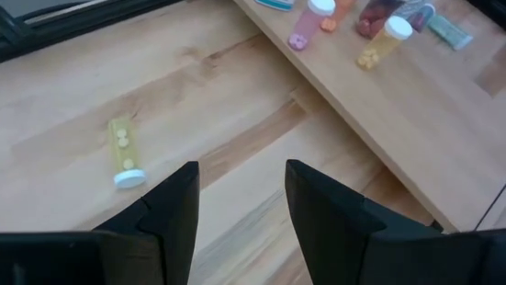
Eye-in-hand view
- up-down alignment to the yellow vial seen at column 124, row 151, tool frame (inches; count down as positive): 2.7
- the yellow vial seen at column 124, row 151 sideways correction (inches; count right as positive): -3.9
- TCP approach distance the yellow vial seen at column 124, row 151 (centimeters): 16.4
